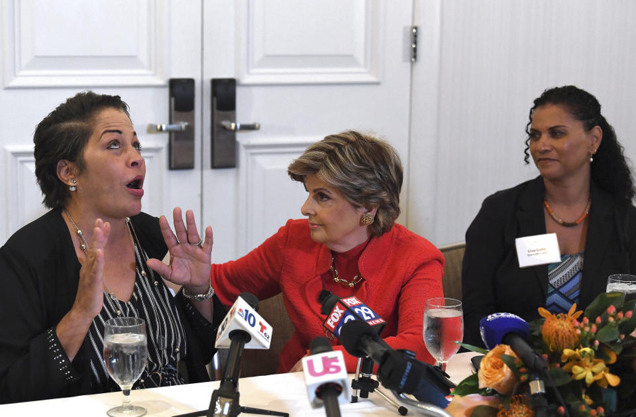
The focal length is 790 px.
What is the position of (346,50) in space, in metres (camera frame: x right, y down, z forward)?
(0.13, -0.74, 3.69)

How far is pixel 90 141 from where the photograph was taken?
2.15 m

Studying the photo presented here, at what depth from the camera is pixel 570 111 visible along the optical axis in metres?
2.87

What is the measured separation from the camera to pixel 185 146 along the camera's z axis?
342 centimetres

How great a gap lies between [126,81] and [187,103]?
0.88ft

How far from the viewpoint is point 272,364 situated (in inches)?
97.4

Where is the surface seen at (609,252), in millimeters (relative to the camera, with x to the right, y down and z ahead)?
(1023, 154, 2779)

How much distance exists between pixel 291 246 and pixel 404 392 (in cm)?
112

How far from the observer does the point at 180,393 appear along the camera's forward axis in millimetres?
1779

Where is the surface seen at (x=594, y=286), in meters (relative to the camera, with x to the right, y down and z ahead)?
(0.95, 0.27, 2.71)

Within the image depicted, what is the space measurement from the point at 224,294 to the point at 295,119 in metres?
1.38

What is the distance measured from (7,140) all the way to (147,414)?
188 cm

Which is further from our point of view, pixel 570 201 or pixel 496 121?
pixel 496 121

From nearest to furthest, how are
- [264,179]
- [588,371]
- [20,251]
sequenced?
1. [588,371]
2. [20,251]
3. [264,179]

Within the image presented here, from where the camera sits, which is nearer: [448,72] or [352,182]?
[352,182]

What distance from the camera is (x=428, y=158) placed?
3.92 metres

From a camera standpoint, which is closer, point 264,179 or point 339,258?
point 339,258

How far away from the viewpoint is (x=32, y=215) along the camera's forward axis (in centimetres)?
324

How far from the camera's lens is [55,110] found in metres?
2.16

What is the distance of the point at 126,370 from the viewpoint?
5.28 feet

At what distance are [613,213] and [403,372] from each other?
185 centimetres

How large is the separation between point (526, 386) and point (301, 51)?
246 cm

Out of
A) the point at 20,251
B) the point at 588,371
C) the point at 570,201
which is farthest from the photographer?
the point at 570,201
